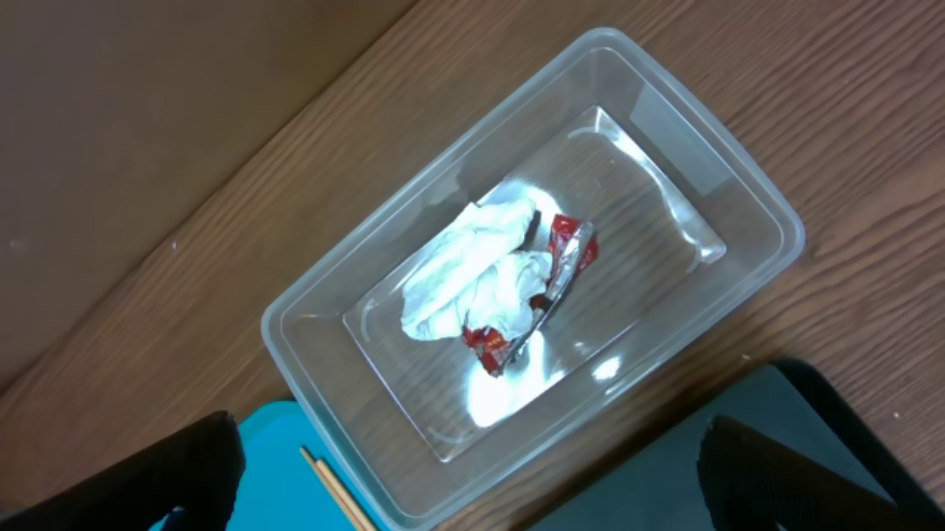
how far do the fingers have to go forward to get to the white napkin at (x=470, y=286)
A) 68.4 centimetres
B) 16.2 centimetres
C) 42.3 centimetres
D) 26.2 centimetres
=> D)
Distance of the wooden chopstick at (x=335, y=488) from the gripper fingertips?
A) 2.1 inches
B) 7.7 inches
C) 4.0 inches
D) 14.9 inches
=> D)
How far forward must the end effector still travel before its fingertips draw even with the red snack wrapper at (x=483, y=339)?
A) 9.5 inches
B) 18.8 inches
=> A)
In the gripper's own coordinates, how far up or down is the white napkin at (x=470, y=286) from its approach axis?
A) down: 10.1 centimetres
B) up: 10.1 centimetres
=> A)
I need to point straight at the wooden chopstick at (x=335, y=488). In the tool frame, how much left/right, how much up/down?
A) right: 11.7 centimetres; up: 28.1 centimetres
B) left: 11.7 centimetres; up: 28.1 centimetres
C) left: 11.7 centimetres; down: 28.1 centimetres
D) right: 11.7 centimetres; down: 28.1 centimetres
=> C)
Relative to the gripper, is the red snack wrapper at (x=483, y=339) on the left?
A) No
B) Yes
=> A)
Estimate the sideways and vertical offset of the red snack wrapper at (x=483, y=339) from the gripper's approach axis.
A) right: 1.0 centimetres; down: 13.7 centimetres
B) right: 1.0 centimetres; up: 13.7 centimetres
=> A)
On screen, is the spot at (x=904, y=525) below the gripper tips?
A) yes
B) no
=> A)
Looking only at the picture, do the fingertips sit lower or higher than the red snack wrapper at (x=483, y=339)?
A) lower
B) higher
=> A)
